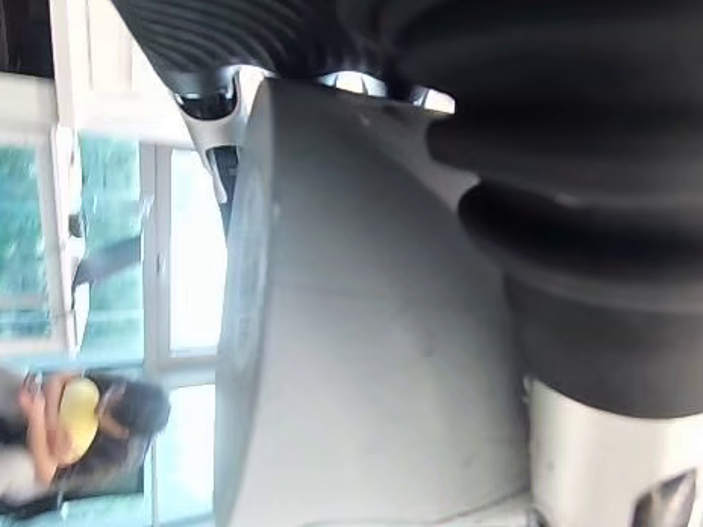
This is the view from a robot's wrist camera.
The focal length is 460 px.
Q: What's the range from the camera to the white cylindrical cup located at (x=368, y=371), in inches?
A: Roughly 2.8 inches.
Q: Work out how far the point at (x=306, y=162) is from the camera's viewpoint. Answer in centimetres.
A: It's about 7.6 centimetres away.
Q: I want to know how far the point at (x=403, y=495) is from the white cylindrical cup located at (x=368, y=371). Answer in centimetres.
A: Estimated: 2.2 centimetres.
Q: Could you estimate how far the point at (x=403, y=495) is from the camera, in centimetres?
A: The depth is 7.5 centimetres.
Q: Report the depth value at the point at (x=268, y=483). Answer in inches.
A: Somewhere near 2.8 inches.
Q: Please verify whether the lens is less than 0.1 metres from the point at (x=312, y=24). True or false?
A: true
